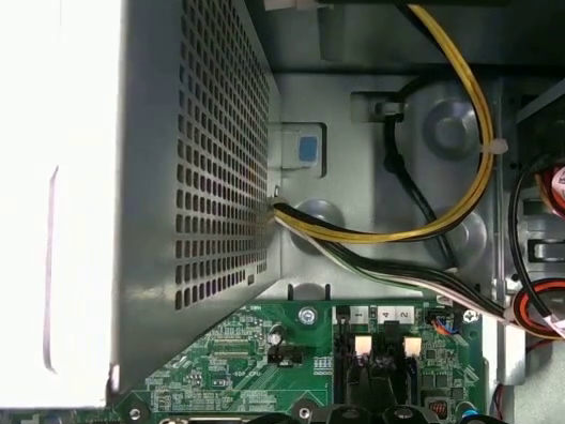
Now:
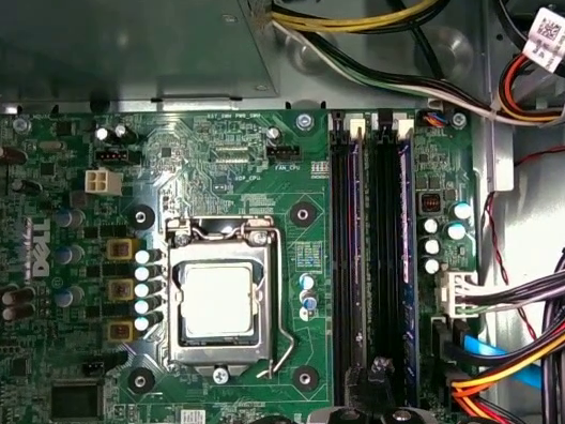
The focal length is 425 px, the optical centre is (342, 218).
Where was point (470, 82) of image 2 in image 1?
[482, 268]
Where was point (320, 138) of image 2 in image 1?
[323, 332]
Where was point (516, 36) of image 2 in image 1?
[535, 304]
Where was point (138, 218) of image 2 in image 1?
[133, 416]
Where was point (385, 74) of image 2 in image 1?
[393, 264]
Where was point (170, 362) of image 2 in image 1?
out of view
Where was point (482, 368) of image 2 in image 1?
out of view
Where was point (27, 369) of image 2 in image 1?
out of view
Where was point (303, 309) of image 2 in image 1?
out of view
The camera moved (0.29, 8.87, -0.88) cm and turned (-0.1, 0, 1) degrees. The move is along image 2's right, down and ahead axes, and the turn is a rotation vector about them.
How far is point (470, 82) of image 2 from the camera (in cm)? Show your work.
Match in image 1: (482, 268)
Lens distortion: small
Without the rotation = (482, 268) rotated by (0.1, 0, -1) degrees = (483, 265)
Parallax in y = 265 - 82 = 183 px
Pixels from centre = 265 - 218 = 47 px
Depth = (focal length * move down - pixels from centre * move ahead) / parallax = (425 * 8.87 - 47 * (-0.88)) / 183 = (3769.75 - (-41.36)) / 183 = 3811.11 / 183 = 20.8 cm
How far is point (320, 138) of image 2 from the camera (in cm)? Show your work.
Match in image 1: (323, 332)
Lens distortion: small
Without the rotation = (323, 332) rotated by (0.1, 0, -1) degrees = (325, 332)
Parallax in y = 332 - 138 = 194 px
Pixels from centre = 332 - 218 = 114 px
Depth = (focal length * move down - pixels from centre * move ahead) / parallax = (425 * 8.87 - 114 * (-0.88)) / 194 = (3769.75 - (-100.32)) / 194 = 3870.07 / 194 = 19.9 cm
